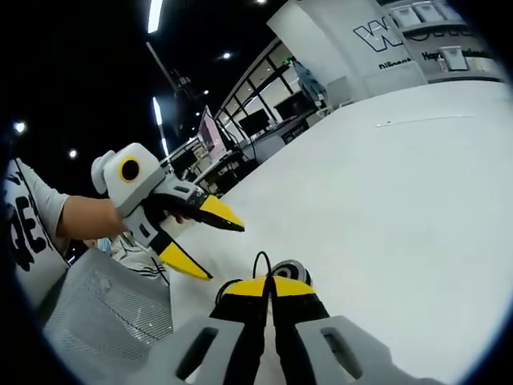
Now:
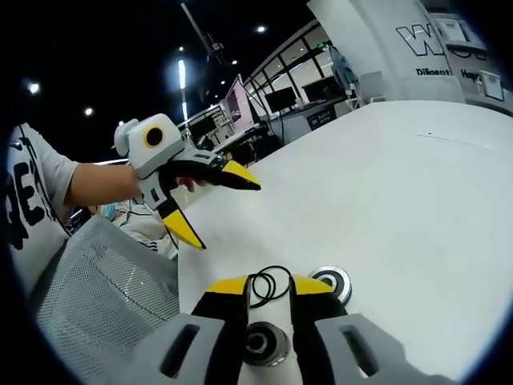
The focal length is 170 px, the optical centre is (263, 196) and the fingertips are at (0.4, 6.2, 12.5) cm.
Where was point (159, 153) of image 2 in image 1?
[138, 187]
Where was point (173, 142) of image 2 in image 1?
[151, 174]
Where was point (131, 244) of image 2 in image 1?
[130, 273]
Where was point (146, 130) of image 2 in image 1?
[121, 163]
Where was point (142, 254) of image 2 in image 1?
[140, 283]
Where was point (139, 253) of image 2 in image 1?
[138, 282]
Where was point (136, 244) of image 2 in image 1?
[135, 273]
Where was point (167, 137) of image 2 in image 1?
[144, 169]
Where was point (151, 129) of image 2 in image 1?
[126, 162]
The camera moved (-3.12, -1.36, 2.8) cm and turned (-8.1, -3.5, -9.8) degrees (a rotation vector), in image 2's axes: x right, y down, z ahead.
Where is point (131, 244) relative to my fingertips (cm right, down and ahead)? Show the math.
Match in image 1: (130, 273)
Lens distortion: too large to triangulate
Depth by eye ≈ 22.6 cm
Right of the camera ≈ -23.3 cm
Down from the camera ≈ 8.4 cm
Offset = (right, down, depth) - fingertips = (-23.3, 8.4, 22.6) - (0.4, 6.2, 12.5) = (-23.7, 2.2, 10.1) cm
Between the fingers? no
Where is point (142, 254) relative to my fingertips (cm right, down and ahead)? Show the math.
Match in image 1: (140, 283)
Lens distortion: too large to triangulate
Depth by eye ≈ 23.1 cm
Right of the camera ≈ -21.4 cm
Down from the camera ≈ 10.2 cm
Offset = (right, down, depth) - fingertips = (-21.4, 10.2, 23.1) - (0.4, 6.2, 12.5) = (-21.8, 4.0, 10.6) cm
Between the fingers? no
